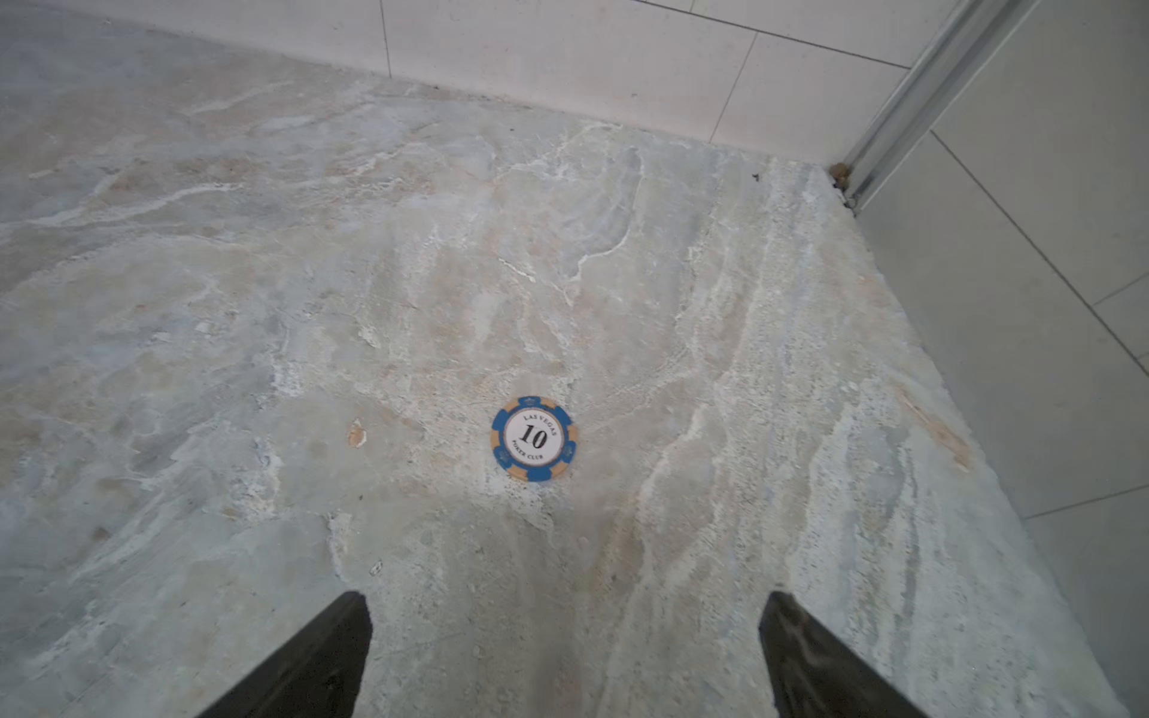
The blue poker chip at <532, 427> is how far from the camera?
Approx. 19.3 cm
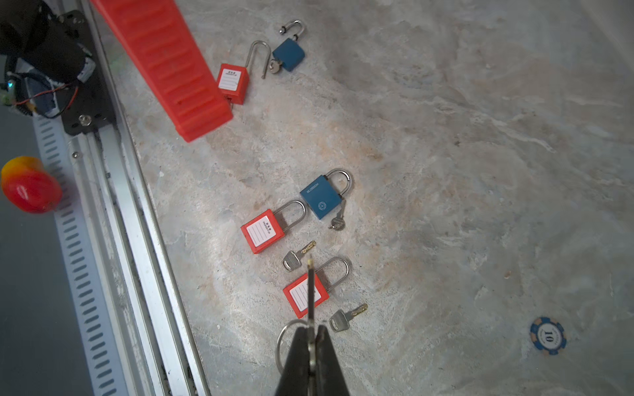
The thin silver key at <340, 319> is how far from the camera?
Approx. 28.5 cm
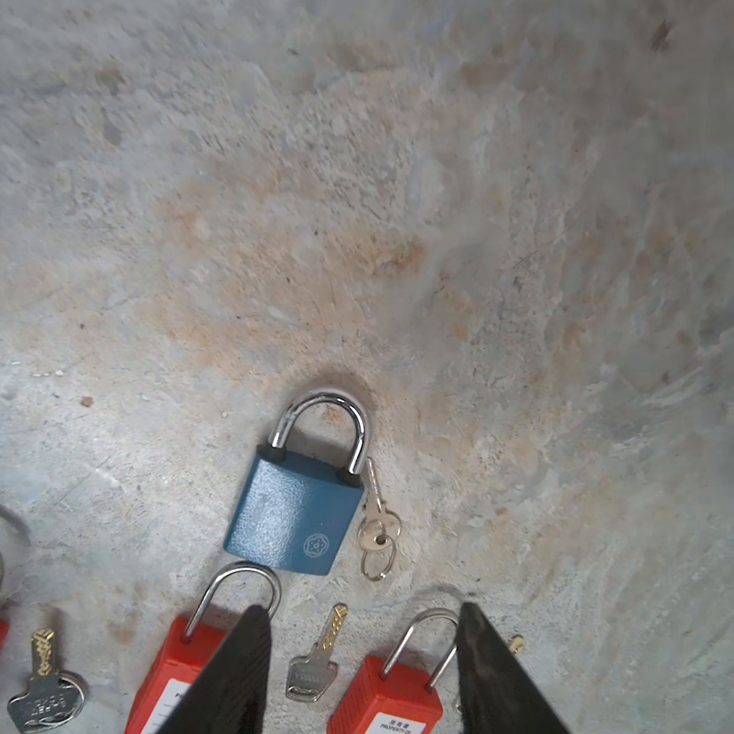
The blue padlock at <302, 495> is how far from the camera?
Approx. 15.3 cm
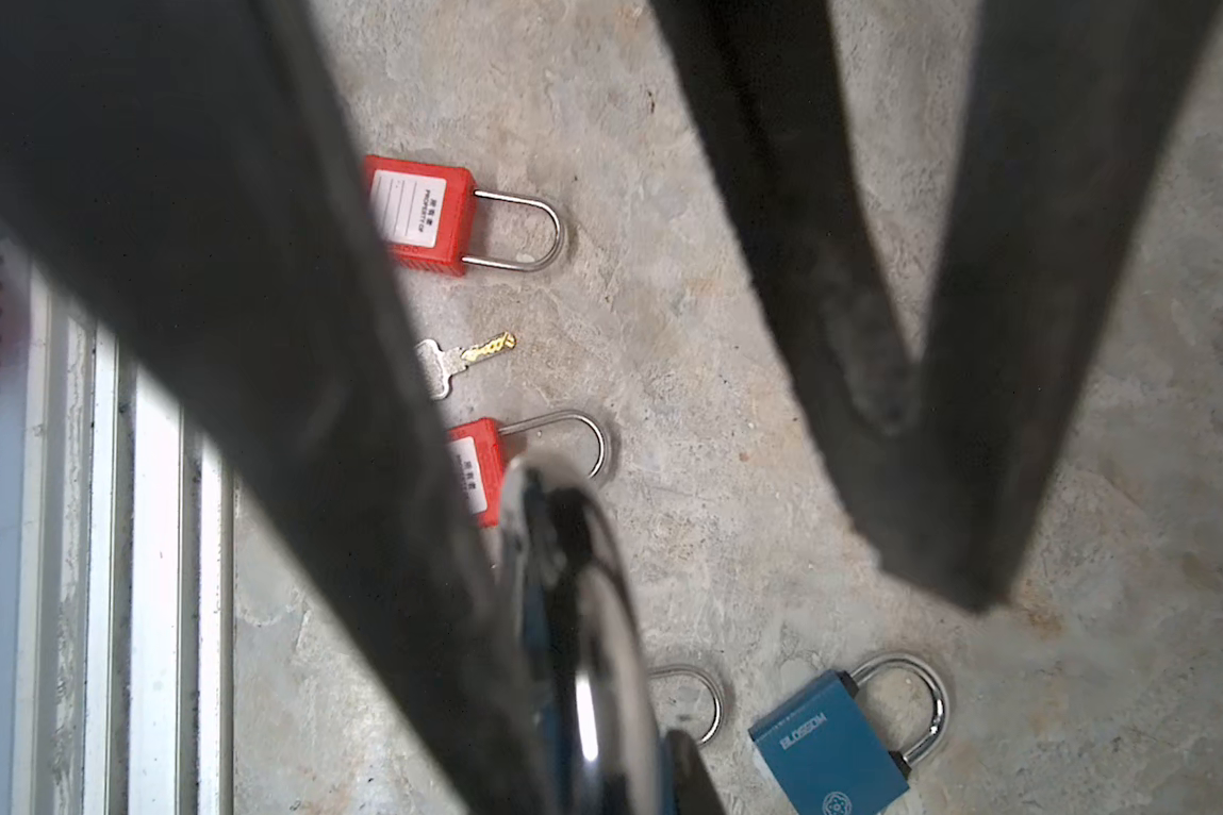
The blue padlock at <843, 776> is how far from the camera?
Approx. 25.8 cm
